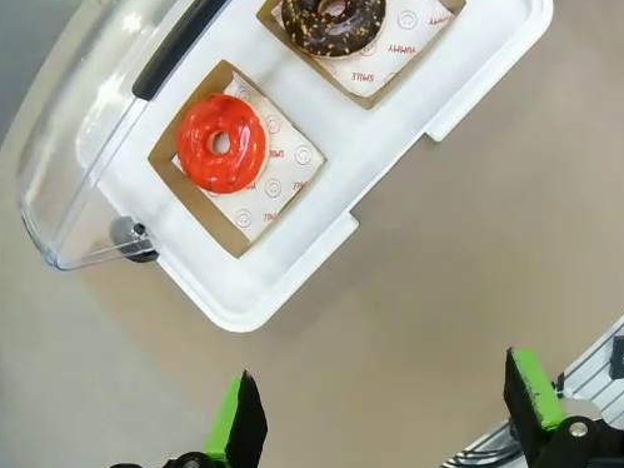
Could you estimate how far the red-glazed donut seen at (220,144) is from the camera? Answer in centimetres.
Approximately 41.8 centimetres
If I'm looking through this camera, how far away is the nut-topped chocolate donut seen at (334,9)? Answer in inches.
Approximately 14.5 inches
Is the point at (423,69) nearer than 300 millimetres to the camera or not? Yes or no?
No
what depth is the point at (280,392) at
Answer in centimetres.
Approximately 47.8 centimetres
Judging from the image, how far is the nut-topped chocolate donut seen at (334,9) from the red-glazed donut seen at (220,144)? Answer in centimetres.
Approximately 16.3 centimetres
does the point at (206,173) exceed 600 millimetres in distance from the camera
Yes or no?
No
